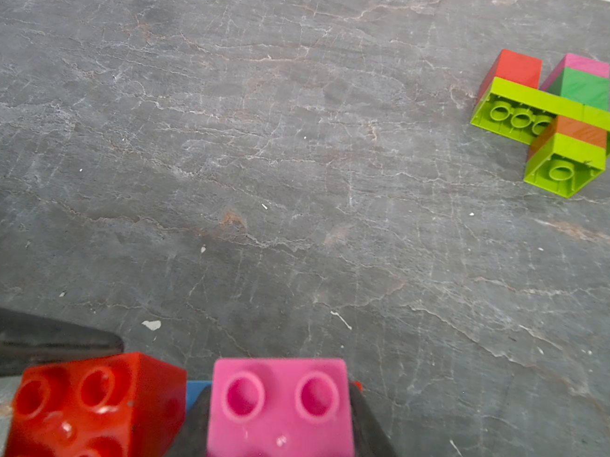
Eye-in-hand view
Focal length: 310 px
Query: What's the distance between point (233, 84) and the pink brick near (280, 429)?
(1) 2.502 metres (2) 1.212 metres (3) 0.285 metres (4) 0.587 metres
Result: 3
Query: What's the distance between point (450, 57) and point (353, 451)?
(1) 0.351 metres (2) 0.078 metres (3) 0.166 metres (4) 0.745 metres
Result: 1
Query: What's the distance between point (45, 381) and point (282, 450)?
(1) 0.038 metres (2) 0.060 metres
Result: 2
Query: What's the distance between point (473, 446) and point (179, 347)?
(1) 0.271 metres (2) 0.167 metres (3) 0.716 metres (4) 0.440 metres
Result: 2
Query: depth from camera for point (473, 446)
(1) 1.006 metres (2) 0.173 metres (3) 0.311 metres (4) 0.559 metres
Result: 2
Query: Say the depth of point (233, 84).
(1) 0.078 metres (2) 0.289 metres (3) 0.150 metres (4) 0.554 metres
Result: 2
